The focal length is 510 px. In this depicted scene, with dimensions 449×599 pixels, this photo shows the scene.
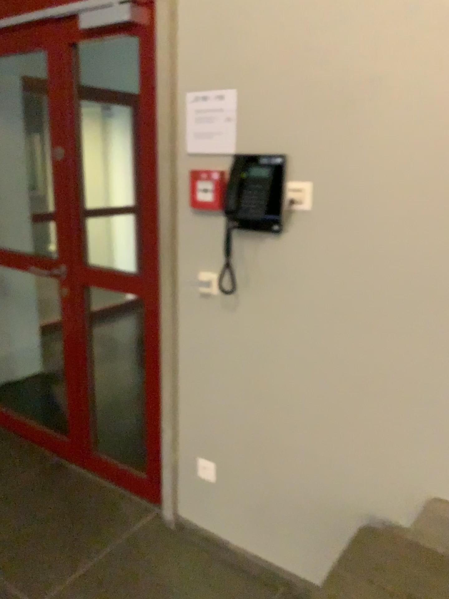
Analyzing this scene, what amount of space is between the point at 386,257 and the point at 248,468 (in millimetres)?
1000

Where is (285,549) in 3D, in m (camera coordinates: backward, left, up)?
(-1.96, -0.24, -0.99)

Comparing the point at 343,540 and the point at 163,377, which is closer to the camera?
the point at 343,540

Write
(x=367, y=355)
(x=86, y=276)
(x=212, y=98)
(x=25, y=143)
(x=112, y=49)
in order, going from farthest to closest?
1. (x=112, y=49)
2. (x=25, y=143)
3. (x=86, y=276)
4. (x=212, y=98)
5. (x=367, y=355)

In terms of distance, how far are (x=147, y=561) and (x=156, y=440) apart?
1.56ft

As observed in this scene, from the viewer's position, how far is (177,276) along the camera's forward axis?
1973 millimetres

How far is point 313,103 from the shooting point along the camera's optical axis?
154cm

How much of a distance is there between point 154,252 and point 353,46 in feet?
3.38

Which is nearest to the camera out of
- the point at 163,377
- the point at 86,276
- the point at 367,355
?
the point at 367,355

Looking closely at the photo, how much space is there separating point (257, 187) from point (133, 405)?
7.38ft

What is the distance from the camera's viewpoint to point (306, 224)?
5.38 ft

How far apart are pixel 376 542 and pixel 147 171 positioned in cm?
150

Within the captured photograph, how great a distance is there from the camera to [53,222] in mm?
2387

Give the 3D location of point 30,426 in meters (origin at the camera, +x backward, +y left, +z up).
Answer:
(-3.00, 1.14, -0.78)

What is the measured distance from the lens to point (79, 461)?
266 cm

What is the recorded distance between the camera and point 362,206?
152 cm

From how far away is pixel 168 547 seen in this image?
2.14 metres

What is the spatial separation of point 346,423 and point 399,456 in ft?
0.63

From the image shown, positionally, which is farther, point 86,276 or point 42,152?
point 42,152

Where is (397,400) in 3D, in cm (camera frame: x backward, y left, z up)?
(-158, -54, -33)

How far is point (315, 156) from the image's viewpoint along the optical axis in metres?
1.58

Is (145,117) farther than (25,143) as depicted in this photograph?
No

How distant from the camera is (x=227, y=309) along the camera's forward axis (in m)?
1.89
